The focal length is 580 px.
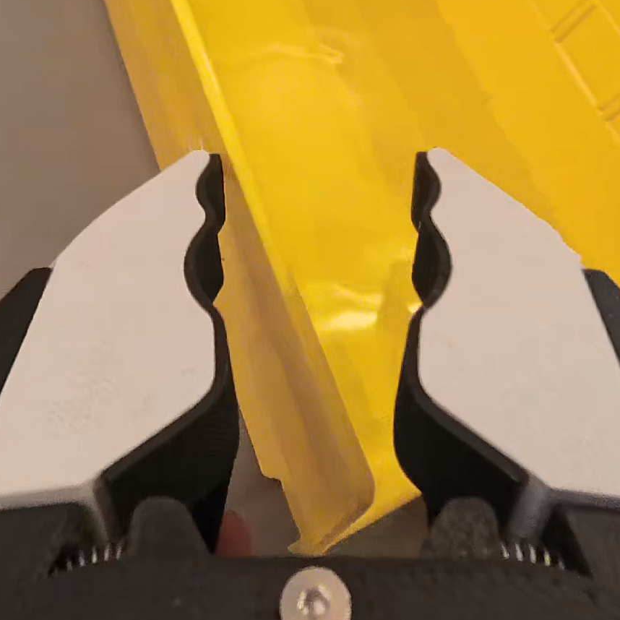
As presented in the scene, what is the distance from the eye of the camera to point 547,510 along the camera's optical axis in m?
0.066

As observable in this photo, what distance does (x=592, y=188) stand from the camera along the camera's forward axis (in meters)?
0.268

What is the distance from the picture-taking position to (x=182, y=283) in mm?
89

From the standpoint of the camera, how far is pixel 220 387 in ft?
0.248

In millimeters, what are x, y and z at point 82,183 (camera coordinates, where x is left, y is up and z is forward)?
(87, 50, 218)

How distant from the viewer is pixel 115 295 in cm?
8.8

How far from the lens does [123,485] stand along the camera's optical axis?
68mm

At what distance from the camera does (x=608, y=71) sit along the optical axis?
24.5cm

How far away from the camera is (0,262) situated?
201 mm

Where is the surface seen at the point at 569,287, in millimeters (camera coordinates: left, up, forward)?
(-39, 4, 88)

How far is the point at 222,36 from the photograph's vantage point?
255mm
